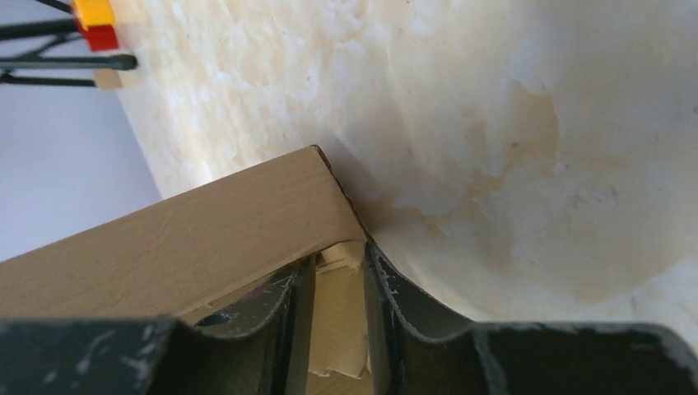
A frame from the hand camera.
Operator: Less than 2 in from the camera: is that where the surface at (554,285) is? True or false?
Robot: false
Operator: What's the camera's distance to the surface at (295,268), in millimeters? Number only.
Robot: 112
